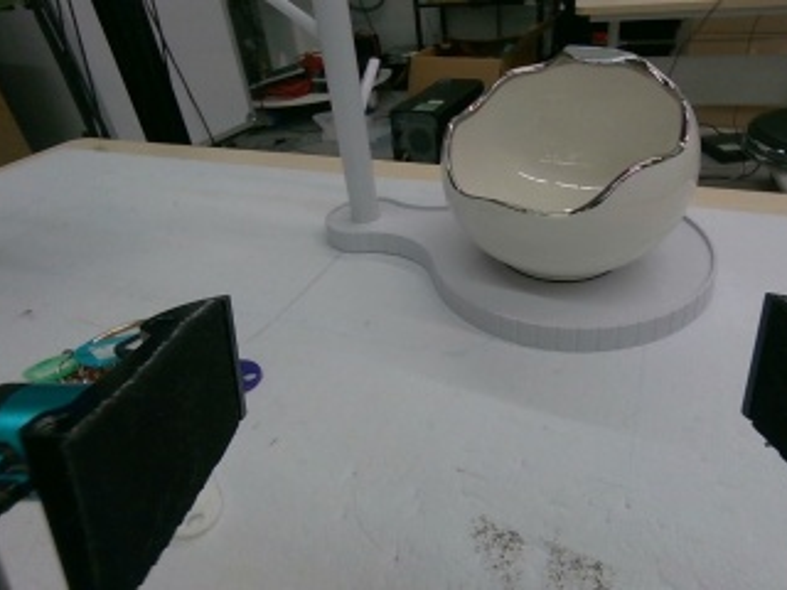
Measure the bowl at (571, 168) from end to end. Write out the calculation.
True span ≈ 12.2 cm
Edges: (457, 213), (693, 116)
Apparent span = √((693 − 457)² + (213 − 116)²) = 255 px
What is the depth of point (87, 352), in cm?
26.1
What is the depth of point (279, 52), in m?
2.716
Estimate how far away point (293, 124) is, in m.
2.752
